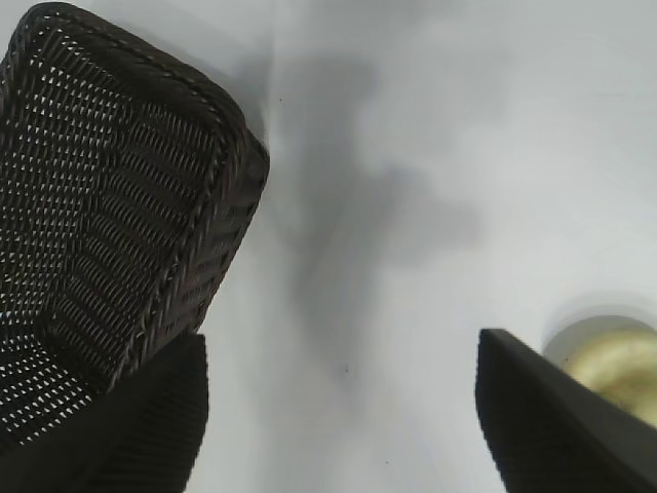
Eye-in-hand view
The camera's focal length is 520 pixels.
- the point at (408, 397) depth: 309 millimeters
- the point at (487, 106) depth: 305 millimeters
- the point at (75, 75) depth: 336 millimeters
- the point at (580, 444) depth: 72 millimeters
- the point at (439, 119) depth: 314 millimeters
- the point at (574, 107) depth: 288 millimeters
